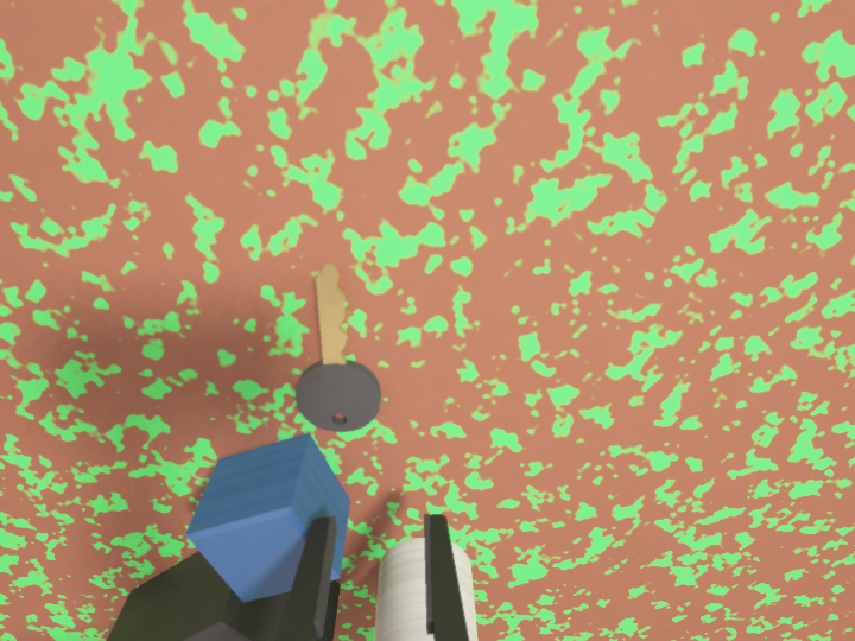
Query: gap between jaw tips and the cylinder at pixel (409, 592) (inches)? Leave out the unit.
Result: 1.5
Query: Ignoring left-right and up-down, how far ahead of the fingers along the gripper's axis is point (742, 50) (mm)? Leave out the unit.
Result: 23
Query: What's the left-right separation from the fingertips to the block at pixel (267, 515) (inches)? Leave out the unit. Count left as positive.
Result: 1.0
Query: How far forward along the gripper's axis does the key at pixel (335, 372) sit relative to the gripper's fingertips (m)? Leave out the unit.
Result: 0.022
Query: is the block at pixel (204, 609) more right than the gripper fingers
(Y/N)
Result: N
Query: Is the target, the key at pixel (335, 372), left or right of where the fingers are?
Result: left
